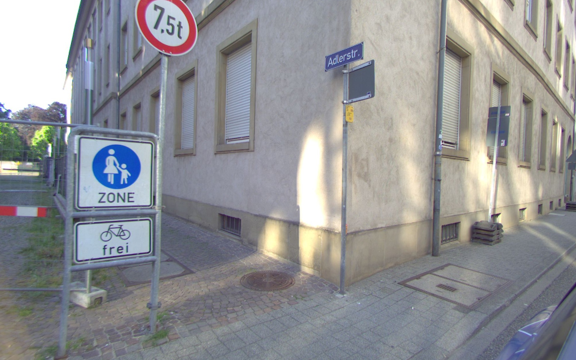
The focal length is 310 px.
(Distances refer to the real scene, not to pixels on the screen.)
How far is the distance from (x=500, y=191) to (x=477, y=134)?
229 centimetres

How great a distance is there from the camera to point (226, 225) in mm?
6869

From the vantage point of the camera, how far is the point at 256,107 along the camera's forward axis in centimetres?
572

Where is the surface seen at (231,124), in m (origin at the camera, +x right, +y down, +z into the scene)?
(-1.28, -1.19, 6.89)

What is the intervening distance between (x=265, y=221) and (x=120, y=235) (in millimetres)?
3808

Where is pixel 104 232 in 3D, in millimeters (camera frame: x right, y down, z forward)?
(-4270, 1173, 7038)

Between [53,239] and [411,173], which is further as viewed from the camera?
[53,239]

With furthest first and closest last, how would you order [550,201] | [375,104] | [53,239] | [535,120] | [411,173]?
[550,201], [535,120], [53,239], [411,173], [375,104]

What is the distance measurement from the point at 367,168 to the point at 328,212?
0.81 metres

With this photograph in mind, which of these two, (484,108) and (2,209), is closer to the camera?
(2,209)

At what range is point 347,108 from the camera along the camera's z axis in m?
3.84

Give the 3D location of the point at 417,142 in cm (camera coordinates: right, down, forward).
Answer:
(220, -61, 527)

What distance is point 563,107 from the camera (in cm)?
1490

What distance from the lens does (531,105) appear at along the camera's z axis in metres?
10.6

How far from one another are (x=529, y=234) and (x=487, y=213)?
1425 millimetres

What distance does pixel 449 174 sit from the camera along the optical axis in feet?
20.3

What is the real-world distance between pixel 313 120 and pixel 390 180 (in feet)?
4.78

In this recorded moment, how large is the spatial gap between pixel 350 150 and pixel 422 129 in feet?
6.65

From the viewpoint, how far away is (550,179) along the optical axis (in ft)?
42.9

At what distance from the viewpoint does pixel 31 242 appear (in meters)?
5.77

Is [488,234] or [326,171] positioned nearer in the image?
[326,171]

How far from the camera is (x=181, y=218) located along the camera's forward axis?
8679 millimetres

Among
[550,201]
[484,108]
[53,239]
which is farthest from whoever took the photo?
[550,201]
